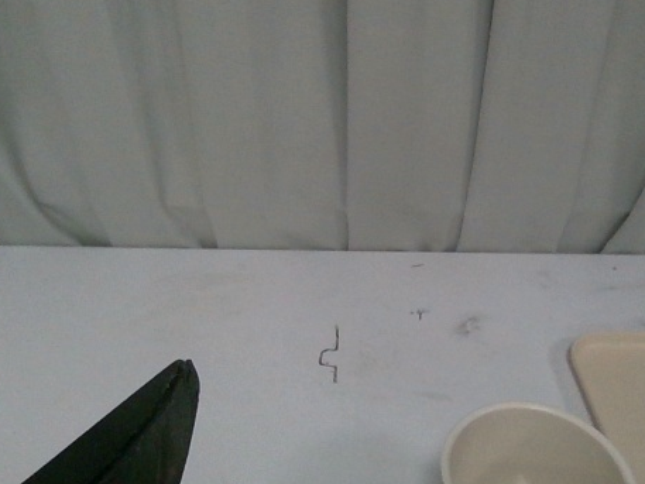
1. how about the white scuffed table @ (198,325), is it farther than 0.3 m from the camera
Answer yes or no.
Yes
2. how about pixel (268,304), is it farther than 0.24 m from the camera
Answer yes or no.
Yes
3. how about pixel (154,85), is it farther than 0.24 m from the camera
Answer yes or no.
Yes
